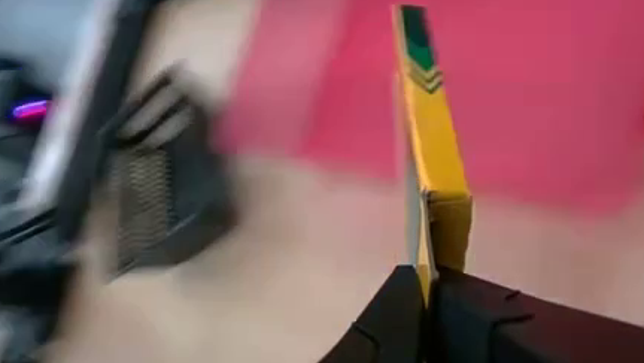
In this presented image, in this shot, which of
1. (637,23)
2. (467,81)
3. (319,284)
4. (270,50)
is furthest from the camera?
(270,50)

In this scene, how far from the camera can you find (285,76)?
1.341ft

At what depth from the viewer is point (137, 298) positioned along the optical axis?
461 mm

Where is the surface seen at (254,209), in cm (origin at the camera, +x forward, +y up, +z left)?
(38.9, -2.3, 5.2)

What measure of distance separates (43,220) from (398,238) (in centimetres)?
46.3

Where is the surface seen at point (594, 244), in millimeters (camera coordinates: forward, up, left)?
(220, -30, -132)

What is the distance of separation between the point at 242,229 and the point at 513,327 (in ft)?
1.13

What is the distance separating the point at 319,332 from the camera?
31.3cm

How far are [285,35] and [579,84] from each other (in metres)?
0.26

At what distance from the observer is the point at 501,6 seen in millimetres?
291

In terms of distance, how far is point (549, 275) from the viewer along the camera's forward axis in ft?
0.75

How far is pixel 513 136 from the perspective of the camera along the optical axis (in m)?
0.26

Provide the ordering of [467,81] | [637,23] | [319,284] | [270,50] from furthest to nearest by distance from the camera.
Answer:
[270,50], [319,284], [467,81], [637,23]

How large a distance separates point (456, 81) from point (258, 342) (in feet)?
0.74

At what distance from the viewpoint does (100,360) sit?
1.547ft

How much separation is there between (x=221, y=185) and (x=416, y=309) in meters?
0.34

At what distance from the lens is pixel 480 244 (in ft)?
0.84

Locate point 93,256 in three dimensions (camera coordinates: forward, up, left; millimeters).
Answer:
(534, -79, 239)

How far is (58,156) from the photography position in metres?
0.62

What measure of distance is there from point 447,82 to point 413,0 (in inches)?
3.00

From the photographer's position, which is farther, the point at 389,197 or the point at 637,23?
the point at 389,197

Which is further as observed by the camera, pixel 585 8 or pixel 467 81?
pixel 467 81

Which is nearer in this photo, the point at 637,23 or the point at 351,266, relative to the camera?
the point at 637,23
